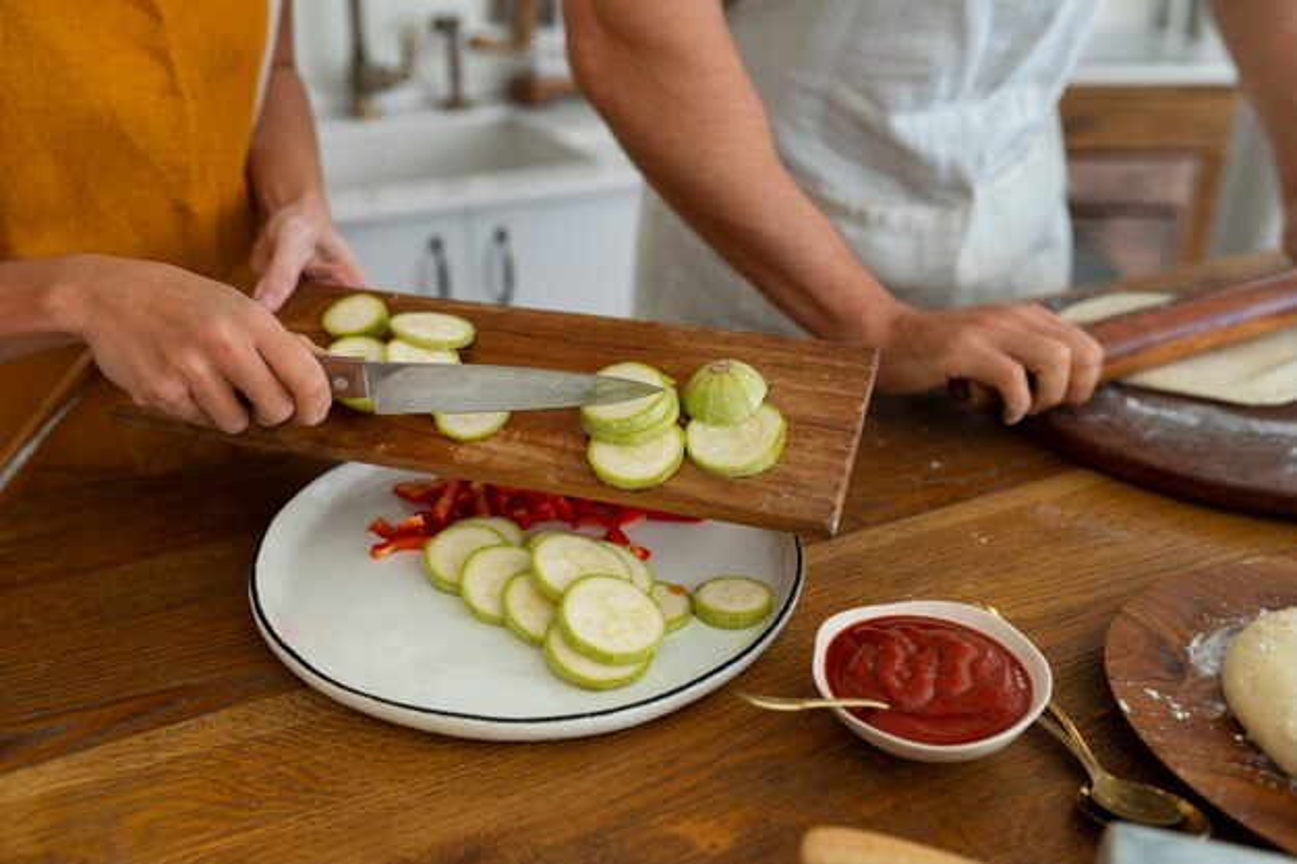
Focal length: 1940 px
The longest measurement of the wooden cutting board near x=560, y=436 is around 39.7 cm.
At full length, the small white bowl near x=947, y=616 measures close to 11.6 cm.
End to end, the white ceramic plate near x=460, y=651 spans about 26.4 cm.
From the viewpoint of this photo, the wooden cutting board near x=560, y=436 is 103.5 cm away.
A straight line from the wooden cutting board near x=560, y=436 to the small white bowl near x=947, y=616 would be 22.6 cm long.
